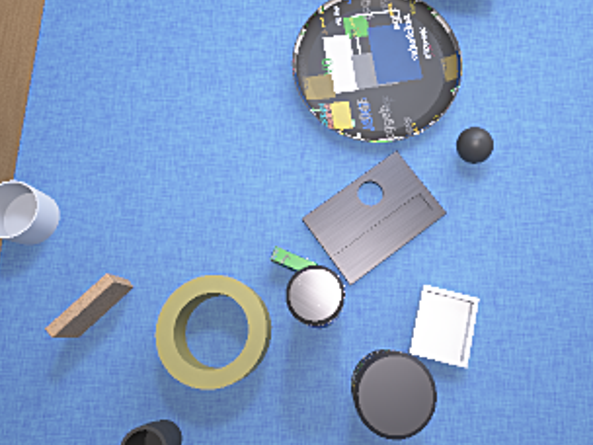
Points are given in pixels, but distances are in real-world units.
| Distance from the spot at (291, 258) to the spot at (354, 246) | 3 inches |
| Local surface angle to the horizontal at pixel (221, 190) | 0° |
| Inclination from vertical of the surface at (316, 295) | 90° |
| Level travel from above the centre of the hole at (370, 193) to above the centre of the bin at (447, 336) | 7 inches |
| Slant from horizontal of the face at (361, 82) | 0° |
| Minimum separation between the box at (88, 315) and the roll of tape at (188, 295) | 2 inches |
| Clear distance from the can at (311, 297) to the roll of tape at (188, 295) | 1 inch |
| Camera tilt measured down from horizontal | 78° |
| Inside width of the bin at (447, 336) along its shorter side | 2 inches |
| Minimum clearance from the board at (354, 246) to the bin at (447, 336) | 2 inches |
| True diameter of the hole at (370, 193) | 1 inch |
